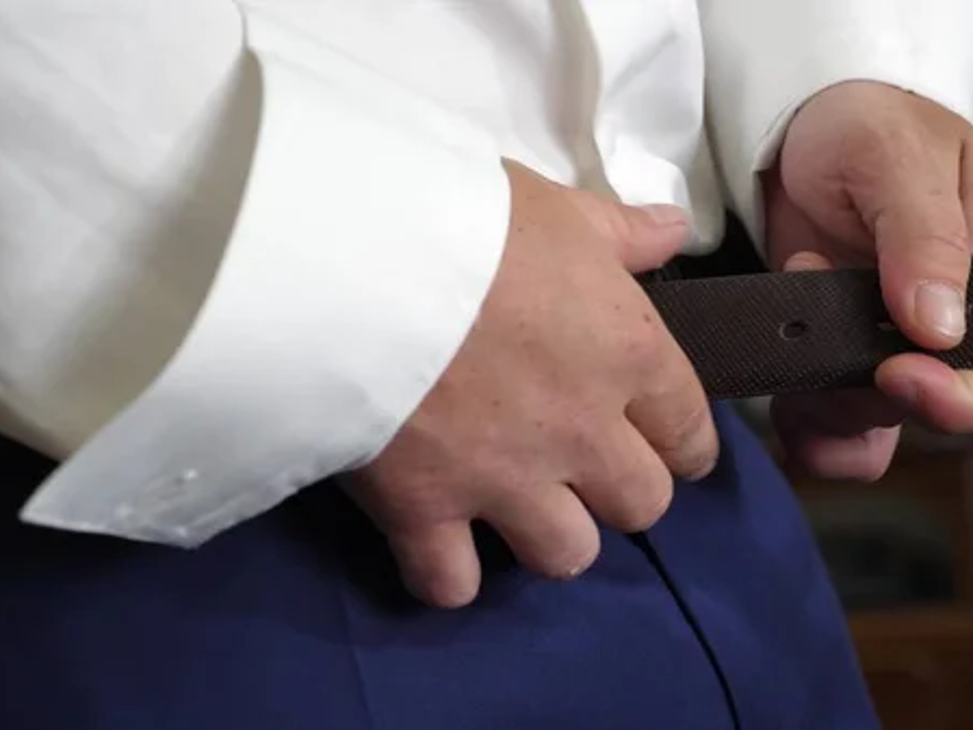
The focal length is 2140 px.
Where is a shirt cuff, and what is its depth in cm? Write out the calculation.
Position in the image: (304, 306)
Edge pixels: (148, 540), (438, 111)
Apparent size = sqrt((438 - 148)^2 + (540 - 111)^2) = 518 px
Physical size: about 12.3 cm
Depth = focal length * physical size / apparent size = 2140 * 12.3 / 518 = 50.8 cm
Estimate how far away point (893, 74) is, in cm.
68.0
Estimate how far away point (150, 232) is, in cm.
50.7
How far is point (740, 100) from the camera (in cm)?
70.3
